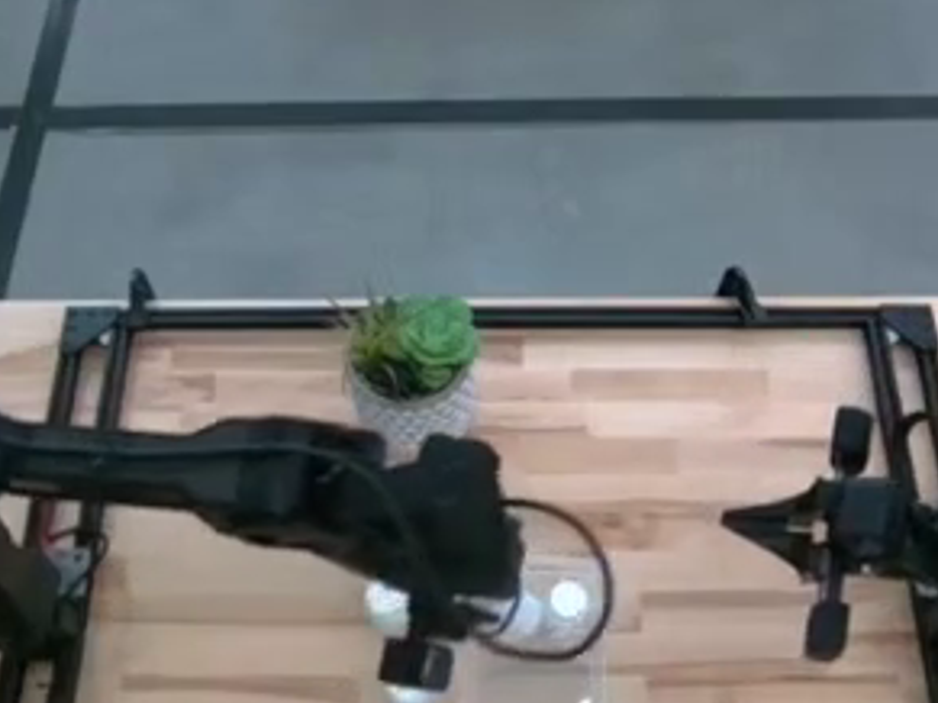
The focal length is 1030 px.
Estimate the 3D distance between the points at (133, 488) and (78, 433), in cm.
5.3
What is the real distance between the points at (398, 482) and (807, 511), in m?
0.324
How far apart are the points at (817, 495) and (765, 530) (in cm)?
4.7
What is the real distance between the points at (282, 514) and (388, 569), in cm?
10.4
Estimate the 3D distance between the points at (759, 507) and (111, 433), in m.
0.467
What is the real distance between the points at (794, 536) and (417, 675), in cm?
29.5
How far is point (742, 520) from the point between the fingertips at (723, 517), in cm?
1.8
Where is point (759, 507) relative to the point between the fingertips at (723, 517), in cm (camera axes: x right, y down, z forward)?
2.3, -0.8, -1.5
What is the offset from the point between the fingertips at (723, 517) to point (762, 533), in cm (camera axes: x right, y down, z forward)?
2.4, 1.1, -2.2
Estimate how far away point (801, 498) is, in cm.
76.6
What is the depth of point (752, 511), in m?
0.782
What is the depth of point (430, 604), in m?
0.745
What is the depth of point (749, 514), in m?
0.782
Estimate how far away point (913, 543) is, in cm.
72.7
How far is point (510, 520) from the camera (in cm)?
69.7
